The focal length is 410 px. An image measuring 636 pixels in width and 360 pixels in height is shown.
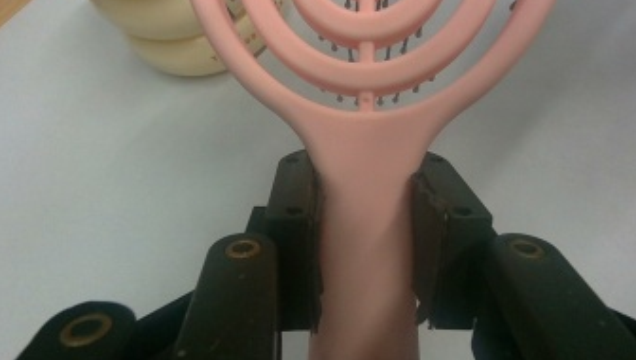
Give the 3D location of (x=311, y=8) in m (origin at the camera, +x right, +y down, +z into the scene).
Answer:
(-0.001, -0.030, 0.072)

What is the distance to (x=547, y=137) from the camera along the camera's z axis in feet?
0.650

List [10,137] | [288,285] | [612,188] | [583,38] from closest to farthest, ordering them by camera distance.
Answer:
[288,285]
[612,188]
[583,38]
[10,137]

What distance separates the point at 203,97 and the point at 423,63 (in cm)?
18.9

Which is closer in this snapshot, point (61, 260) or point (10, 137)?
point (61, 260)

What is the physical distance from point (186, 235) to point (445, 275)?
168 millimetres

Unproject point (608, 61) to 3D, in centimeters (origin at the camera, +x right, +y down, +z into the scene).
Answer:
(14.9, -6.1, 20.7)

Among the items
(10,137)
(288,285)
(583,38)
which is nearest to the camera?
(288,285)

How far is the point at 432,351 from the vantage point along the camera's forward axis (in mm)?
174

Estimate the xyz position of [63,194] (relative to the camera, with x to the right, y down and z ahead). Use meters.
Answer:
(-0.143, 0.008, 0.229)

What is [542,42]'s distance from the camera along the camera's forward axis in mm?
216

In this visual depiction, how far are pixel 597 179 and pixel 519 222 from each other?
0.139 feet

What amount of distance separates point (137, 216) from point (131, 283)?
34 mm

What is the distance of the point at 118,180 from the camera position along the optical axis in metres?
0.226

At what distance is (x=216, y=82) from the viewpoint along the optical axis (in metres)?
0.239

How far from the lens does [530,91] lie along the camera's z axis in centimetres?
20.8

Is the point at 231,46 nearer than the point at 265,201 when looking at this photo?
Yes

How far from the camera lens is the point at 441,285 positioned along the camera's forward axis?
6.6 cm

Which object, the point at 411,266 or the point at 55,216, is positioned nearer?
the point at 411,266

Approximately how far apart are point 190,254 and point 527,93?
0.620 ft

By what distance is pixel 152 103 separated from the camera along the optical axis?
0.793ft

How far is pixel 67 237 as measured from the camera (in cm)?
21.9

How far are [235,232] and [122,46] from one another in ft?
0.497
